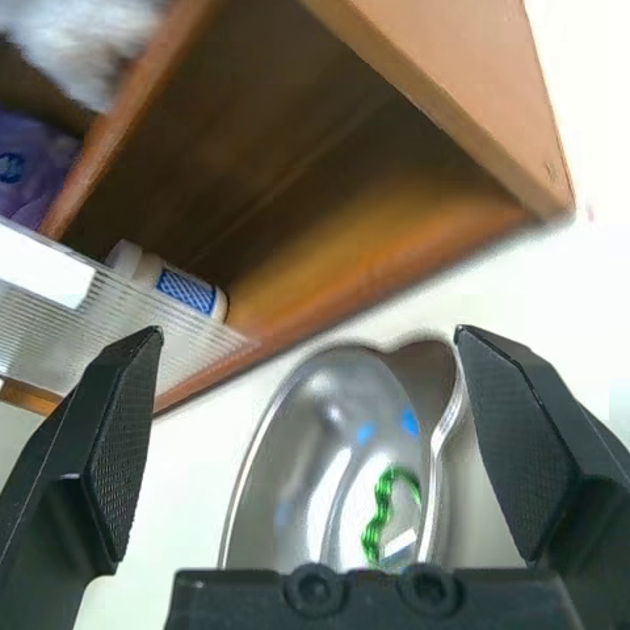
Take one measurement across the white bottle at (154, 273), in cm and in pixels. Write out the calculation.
Real size ≈ 11.3 cm
Opposite edges: (110, 251), (226, 309)
Size in the image = √((226 - 110)² + (309 - 251)²) = 130 px
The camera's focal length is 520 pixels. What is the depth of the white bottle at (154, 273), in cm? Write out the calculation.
Depth = focal length · real size / size in the image = 520 · 11.3 / 130 = 45.2 cm
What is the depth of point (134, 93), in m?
0.206
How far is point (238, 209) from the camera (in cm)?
49.8
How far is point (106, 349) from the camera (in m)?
0.094
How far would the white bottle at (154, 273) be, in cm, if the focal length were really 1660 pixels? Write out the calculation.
Depth = focal length · real size / size in the image = 1660 · 11.3 / 130 = 144.3 cm
